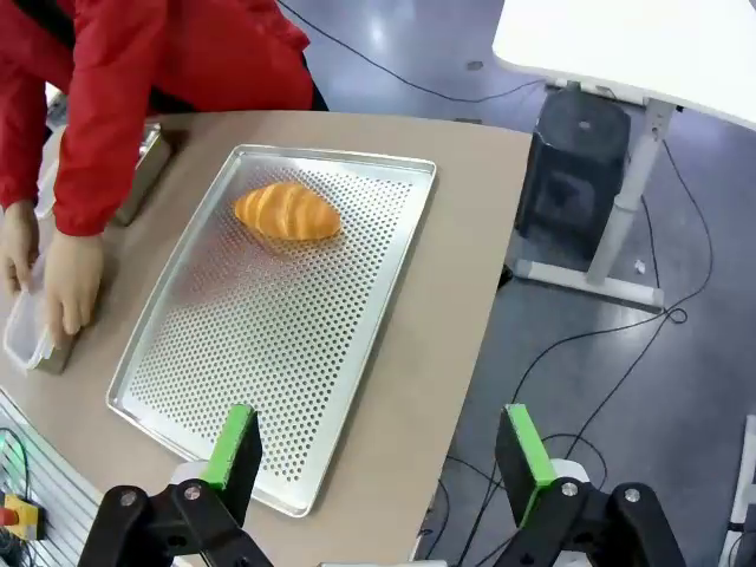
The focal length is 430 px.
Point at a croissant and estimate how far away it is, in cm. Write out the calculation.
Position in the image: (287, 210)
Edge pixels: (286, 182), (286, 242)
Span in pixels = 242 − 182 = 60 px
True span ≈ 7.0 cm
Distance = focal length × true span / span in pixels = 430 × 7.0 / 60 = 50.2 cm
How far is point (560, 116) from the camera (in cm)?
107.2
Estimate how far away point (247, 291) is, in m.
0.48
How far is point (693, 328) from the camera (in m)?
1.11
